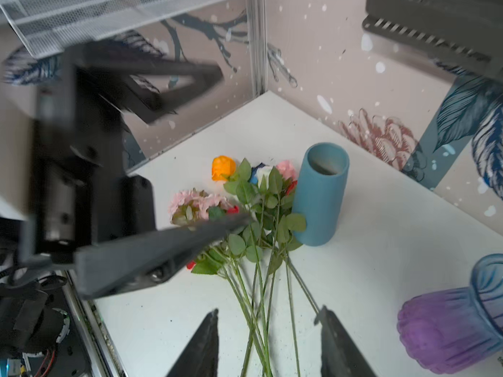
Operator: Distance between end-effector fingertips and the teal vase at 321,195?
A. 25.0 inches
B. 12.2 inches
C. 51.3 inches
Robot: B
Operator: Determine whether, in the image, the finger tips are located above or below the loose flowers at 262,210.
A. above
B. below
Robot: B
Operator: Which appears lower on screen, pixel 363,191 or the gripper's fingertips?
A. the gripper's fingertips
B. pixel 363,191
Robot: A
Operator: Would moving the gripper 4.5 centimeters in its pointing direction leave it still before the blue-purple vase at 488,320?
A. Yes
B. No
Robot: A
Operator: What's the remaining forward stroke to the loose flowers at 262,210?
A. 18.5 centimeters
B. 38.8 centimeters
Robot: B
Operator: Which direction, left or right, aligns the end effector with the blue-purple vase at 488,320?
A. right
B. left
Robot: A
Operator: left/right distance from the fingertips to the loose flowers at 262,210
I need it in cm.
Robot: 1.2 centimeters left
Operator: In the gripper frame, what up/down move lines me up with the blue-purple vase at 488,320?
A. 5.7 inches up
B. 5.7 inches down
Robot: B
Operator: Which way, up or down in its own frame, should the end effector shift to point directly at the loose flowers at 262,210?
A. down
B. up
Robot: A
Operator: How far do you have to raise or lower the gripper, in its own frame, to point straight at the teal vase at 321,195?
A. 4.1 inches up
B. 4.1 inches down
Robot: B
